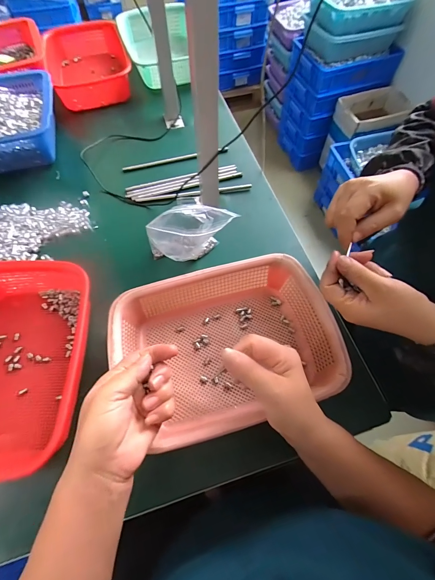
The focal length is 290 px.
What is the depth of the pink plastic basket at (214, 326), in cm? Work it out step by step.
Opposite edges: (111, 367), (323, 297)
True span: about 32.5 cm
Apparent span = sqrt((323 - 111)^2 + (367 - 297)^2) = 223 px
Distance = focal length * true span / apparent span = 290 * 32.5 / 223 = 42.3 cm
